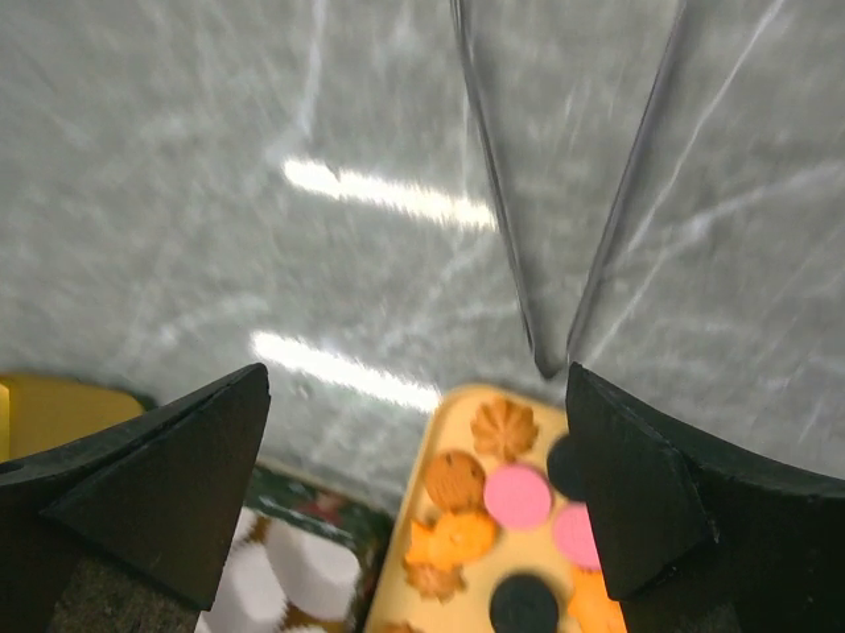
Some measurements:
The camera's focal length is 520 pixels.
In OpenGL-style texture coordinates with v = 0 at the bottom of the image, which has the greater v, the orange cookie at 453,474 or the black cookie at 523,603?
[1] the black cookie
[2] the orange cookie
[2]
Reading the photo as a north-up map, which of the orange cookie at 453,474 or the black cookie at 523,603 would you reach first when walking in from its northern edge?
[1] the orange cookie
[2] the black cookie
[1]
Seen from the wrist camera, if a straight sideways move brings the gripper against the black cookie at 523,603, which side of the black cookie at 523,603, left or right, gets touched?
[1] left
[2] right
[1]
